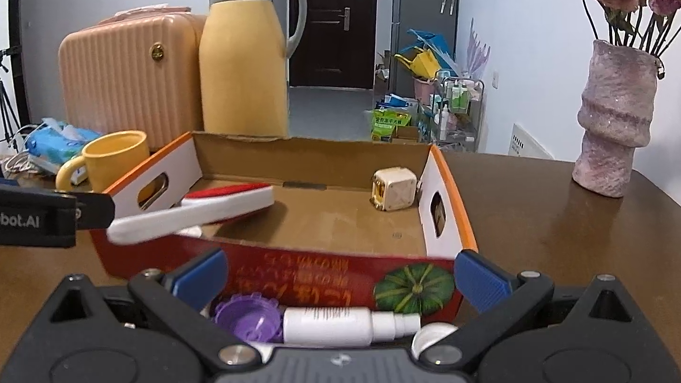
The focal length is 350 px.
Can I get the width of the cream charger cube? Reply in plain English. I'd estimate 2.1 inches.
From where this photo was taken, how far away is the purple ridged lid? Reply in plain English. Maybe 9.3 inches.
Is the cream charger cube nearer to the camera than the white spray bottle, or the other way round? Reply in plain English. The white spray bottle is in front.
